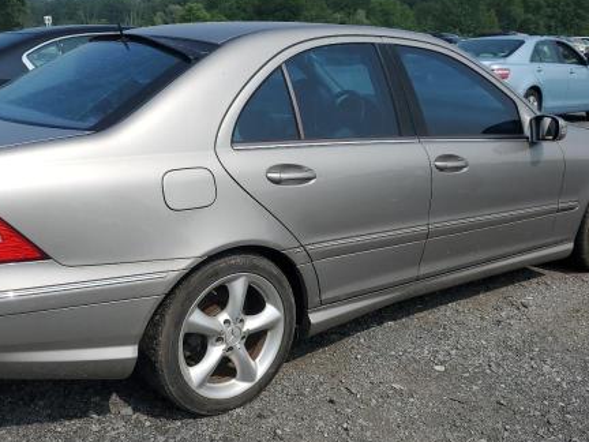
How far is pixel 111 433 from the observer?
283cm

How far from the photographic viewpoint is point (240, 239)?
9.29 ft

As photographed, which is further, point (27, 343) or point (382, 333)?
point (382, 333)

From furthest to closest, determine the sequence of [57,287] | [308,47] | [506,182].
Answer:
1. [506,182]
2. [308,47]
3. [57,287]

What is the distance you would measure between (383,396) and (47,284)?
1.54 m

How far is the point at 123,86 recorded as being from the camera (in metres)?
2.93

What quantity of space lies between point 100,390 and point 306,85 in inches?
63.3

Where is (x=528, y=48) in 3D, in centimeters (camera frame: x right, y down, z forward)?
(365, -270, 1163)

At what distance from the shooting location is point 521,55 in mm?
11520

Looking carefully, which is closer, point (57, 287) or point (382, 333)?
point (57, 287)

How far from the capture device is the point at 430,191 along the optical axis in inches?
140

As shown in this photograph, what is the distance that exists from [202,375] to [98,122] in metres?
1.07

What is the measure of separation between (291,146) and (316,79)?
409 mm

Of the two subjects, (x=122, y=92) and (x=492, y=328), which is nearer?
(x=122, y=92)

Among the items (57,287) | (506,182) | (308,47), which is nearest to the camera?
(57,287)

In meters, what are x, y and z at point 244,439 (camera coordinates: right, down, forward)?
(-0.19, 0.85, 2.83)

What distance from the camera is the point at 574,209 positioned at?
449cm

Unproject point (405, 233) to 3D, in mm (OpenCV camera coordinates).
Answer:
(525, 61, 3496)

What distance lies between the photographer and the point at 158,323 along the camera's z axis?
273cm

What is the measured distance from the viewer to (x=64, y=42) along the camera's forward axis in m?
6.70

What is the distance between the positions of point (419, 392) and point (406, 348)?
450 millimetres

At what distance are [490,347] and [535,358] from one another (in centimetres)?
22

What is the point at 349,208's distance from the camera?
3.23 m
